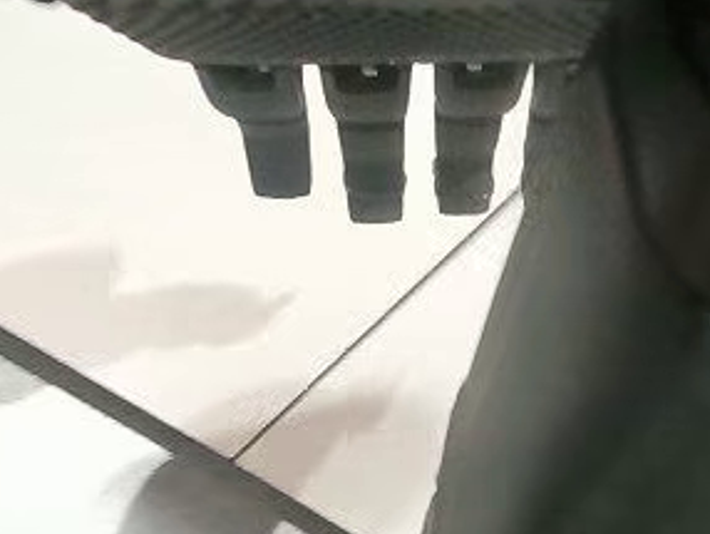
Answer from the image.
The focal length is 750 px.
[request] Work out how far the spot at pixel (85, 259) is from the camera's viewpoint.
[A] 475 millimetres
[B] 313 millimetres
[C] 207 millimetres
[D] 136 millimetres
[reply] A
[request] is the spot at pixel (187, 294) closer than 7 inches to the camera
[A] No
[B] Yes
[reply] A
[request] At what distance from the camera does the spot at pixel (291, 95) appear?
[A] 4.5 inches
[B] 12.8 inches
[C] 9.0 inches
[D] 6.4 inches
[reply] A
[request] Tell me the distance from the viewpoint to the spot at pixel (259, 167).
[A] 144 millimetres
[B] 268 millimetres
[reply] A
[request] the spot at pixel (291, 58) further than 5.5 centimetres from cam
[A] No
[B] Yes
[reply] B
